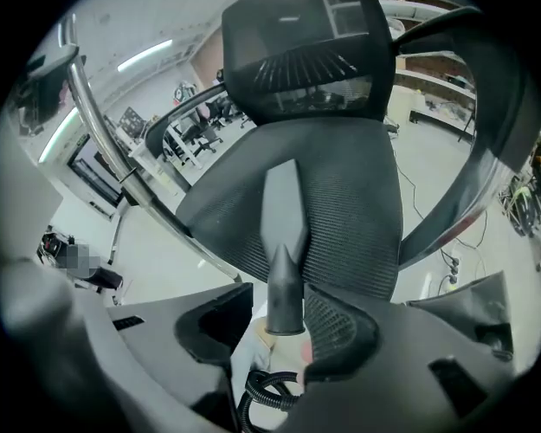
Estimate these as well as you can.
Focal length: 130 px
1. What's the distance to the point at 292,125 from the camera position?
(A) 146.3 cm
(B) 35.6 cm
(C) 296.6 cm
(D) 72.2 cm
(B) 35.6 cm
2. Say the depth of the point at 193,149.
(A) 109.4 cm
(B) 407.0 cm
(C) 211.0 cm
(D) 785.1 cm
(C) 211.0 cm
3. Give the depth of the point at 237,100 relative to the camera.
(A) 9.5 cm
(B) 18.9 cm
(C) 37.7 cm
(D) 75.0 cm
(C) 37.7 cm
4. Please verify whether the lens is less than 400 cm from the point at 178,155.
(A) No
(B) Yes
(B) Yes
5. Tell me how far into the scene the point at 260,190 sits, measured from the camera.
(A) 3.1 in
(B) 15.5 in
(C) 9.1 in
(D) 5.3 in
(C) 9.1 in
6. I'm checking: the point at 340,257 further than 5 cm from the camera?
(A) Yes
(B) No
(A) Yes
